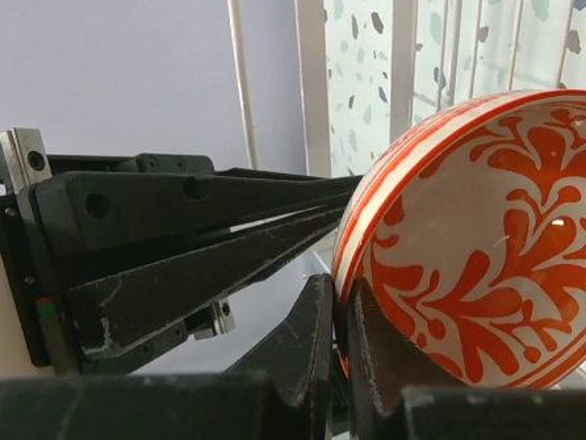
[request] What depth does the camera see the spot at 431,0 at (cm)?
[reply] 32.5 centimeters, roughly.
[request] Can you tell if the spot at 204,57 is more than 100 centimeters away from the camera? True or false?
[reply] False
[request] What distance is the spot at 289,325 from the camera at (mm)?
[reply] Roughly 104 millimeters.
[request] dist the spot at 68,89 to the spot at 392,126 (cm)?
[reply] Roughly 35.0 centimeters.
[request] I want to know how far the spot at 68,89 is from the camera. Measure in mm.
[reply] The spot at 68,89 sits about 561 millimeters away.
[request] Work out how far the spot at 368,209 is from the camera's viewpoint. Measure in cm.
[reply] Around 12.8 centimeters.
